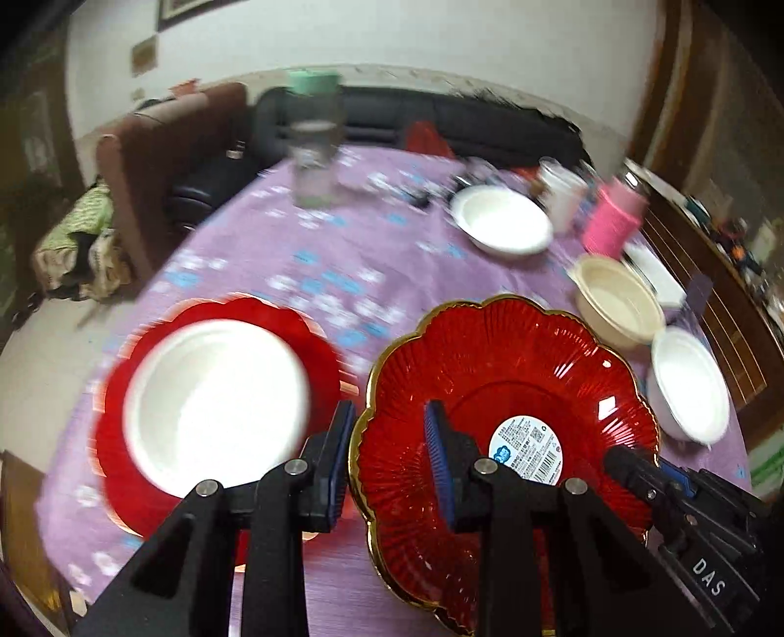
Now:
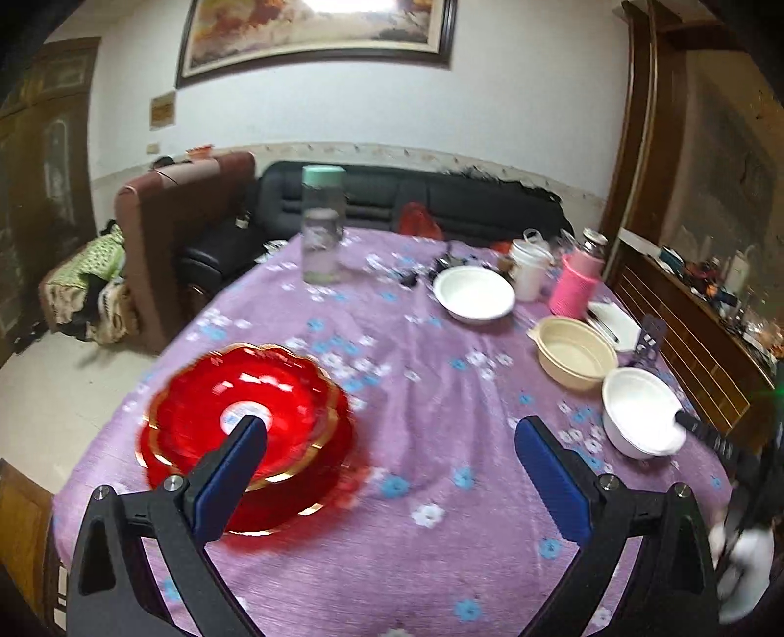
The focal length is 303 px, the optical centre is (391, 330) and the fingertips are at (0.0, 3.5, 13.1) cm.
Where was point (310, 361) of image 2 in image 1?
[292, 311]
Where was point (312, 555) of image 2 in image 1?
[308, 577]
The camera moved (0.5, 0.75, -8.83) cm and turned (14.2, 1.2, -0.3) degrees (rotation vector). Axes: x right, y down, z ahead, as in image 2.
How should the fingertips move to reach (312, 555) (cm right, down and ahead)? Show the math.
Same point in image 1: (308, 577)
Lens distortion: too large to triangulate
Depth by eye ≈ 18.3 cm
Right of the camera ≈ -6.2 cm
Down from the camera ≈ 17.7 cm
From the fingertips = (right, down, depth) − fingertips = (-6.2, 17.7, 18.3) − (0.0, 3.5, 13.1) = (-6.2, 14.2, 5.2) cm
Between the fingers? no
